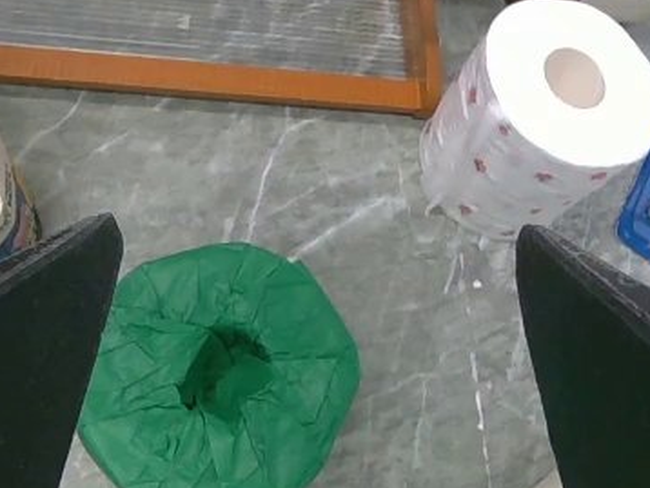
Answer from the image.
How far does the bare white roll seen at 552,107 extend at its longest, in cm?
Around 15.0 cm
gripper aperture needed for the bare white roll seen at 552,107, in cm?
Around 9.8 cm
